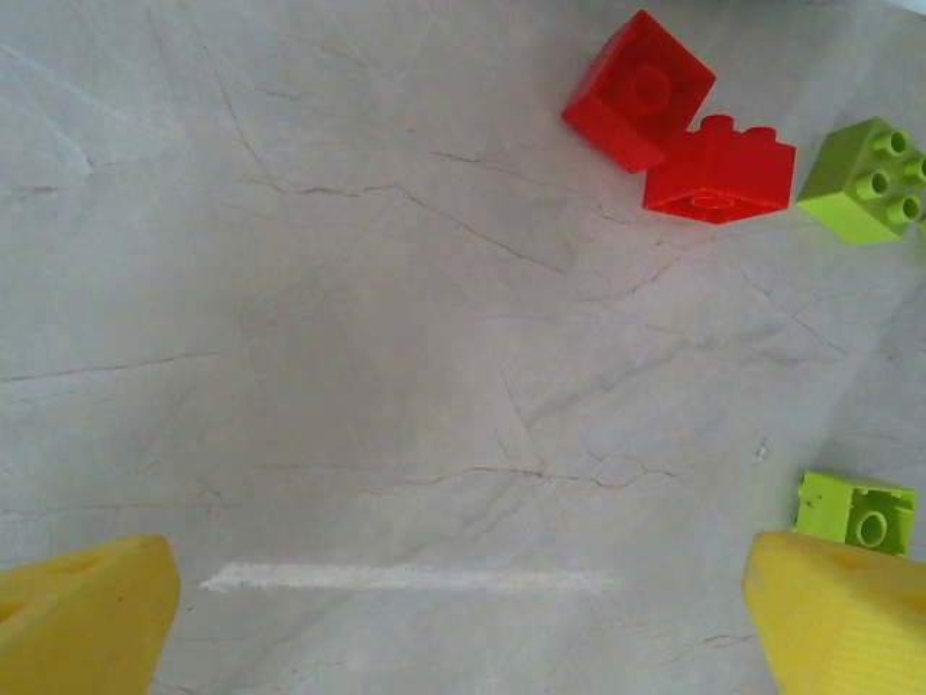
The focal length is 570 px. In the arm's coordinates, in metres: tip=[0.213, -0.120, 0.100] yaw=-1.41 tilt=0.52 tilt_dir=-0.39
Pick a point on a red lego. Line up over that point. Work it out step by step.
Red lego: at (644, 87)
Where the gripper would land: (377, 460)
Error right in the picture ≈ 0.076 m
Error up in the picture ≈ 0.111 m
Picture right, in the arm's axes = (cos(yaw), sin(yaw)) = (cos(-1.41), sin(-1.41)) = (0.160, -0.987)
Picture up, in the arm's axes = (-sin(yaw), cos(yaw)) = (0.987, 0.160)
Move = error right × picture right + error up × picture up = 0.076 × (0.160, -0.987) + 0.111 × (0.987, 0.160) = (0.122, -0.057) m
Target = tip + move = (0.213, -0.120) + (0.122, -0.057) = (0.335, -0.177) m
Distance to move = √(0.122² + (-0.057)²) = 0.135 m
Lined up before the move (within 0.02 m)? 0.135 ≥ 0.02, so no
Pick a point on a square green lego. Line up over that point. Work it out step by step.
Square green lego: at (865, 181)
Where the gripper would land: (377, 460)
Error right in the picture ≈ 0.159 m
Error up in the picture ≈ 0.090 m
Picture right, in the arm's axes = (cos(yaw), sin(yaw)) = (cos(-1.41), sin(-1.41)) = (0.160, -0.987)
Picture up, in the arm's axes = (-sin(yaw), cos(yaw)) = (0.987, 0.160)
Move = error right × picture right + error up × picture up = 0.159 × (0.160, -0.987) + 0.090 × (0.987, 0.160) = (0.114, -0.143) m
Target = tip + move = (0.213, -0.120) + (0.114, -0.143) = (0.327, -0.263) m
Distance to move = √(0.114² + (-0.143)²) = 0.183 m
Lined up before the move (within 0.02 m)? 0.183 ≥ 0.02, so no
